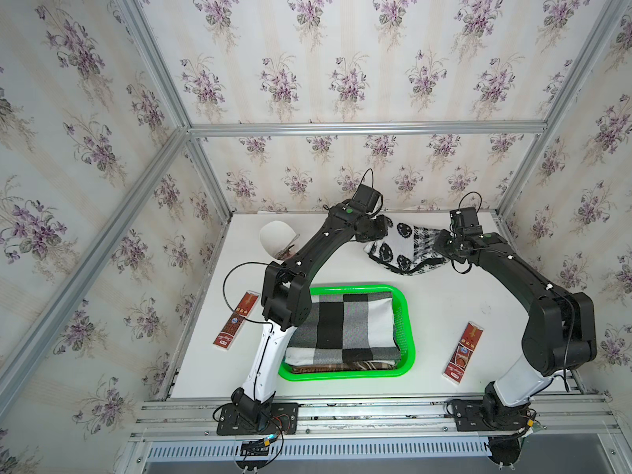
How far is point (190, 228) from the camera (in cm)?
103.9
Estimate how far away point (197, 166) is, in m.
1.047
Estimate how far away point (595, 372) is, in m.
0.812
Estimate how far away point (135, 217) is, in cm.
71.1
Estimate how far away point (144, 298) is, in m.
0.791
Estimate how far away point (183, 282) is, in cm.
97.3
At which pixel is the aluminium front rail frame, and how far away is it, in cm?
(570, 427), 74.3 cm
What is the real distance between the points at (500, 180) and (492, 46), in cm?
50.8
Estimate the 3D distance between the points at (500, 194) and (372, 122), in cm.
63.9
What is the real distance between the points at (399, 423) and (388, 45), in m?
1.023
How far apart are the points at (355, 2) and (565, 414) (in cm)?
121.2
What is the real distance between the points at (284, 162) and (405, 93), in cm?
49.2
